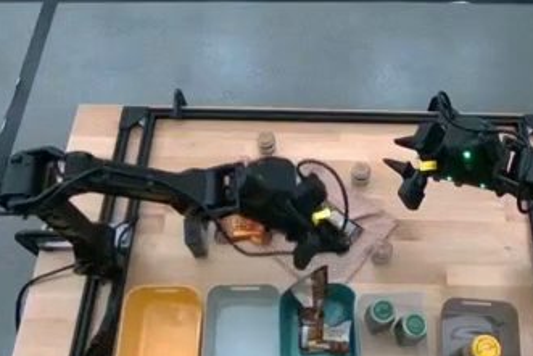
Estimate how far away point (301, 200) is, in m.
0.802
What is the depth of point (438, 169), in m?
0.846
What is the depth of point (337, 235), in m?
0.891
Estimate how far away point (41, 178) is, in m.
0.704
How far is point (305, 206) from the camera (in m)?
0.808
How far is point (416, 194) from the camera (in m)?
0.845
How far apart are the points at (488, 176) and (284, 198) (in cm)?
32.2
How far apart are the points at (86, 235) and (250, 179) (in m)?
0.331
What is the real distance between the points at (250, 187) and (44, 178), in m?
0.284
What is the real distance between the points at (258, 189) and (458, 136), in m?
0.302
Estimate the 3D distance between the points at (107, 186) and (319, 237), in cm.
31.1
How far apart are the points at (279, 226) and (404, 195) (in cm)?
21.0
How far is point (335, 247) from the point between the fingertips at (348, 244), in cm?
3.9
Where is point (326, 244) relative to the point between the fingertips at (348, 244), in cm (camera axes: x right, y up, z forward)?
-3.9, 0.3, -3.8
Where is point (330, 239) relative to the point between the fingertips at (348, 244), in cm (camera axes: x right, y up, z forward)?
-3.1, 1.2, -4.7
